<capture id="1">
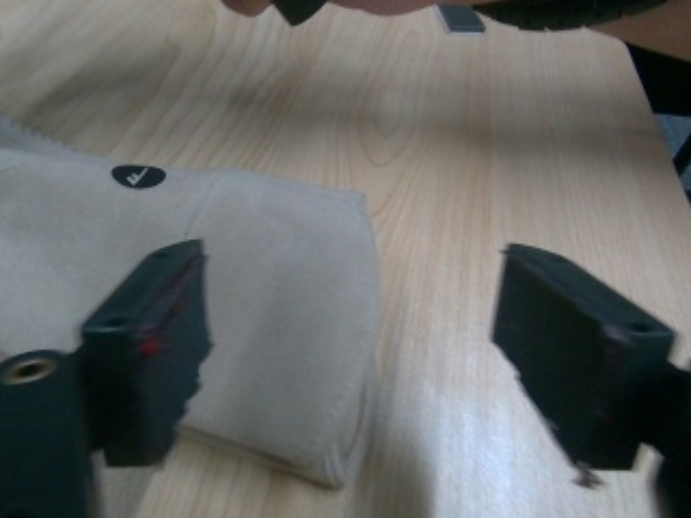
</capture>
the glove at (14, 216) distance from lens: 14.1 cm
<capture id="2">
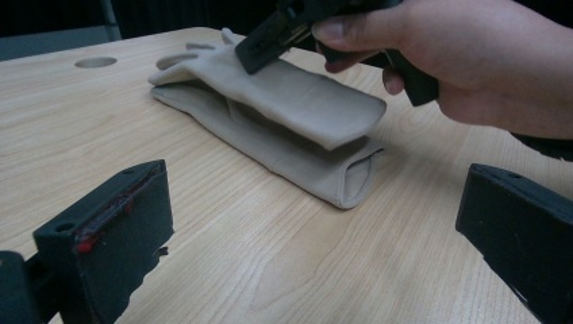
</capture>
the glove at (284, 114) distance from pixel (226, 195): 6.8 cm
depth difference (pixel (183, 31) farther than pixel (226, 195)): 36.5 cm
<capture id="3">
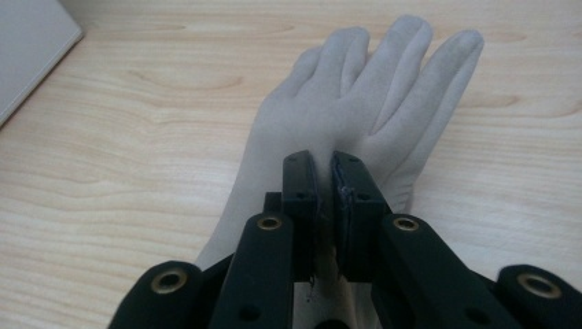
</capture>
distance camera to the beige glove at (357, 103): 10.9 cm
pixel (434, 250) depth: 6.2 cm
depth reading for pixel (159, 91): 22.2 cm
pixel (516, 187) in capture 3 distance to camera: 14.9 cm
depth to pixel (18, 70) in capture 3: 22.7 cm
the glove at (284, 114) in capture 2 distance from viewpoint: 20.6 cm
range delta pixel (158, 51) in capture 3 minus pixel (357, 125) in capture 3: 14.2 cm
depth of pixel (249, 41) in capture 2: 22.0 cm
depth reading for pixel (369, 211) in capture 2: 18.6 cm
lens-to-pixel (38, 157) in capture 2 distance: 21.5 cm
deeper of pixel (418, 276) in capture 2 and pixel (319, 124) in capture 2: Pixel (319, 124) in capture 2
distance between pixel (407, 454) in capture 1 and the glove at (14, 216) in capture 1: 14.0 cm
